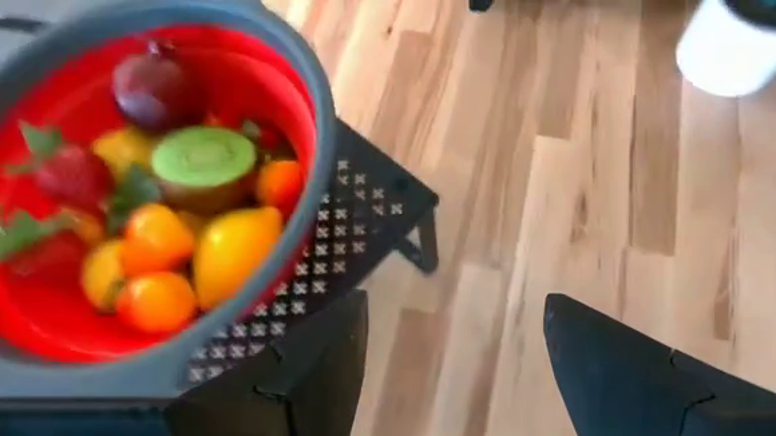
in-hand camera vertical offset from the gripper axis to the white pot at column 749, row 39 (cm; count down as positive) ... -9.5
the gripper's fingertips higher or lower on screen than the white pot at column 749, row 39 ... lower
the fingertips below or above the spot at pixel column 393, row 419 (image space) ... above
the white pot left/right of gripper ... right
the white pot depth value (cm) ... 36.8
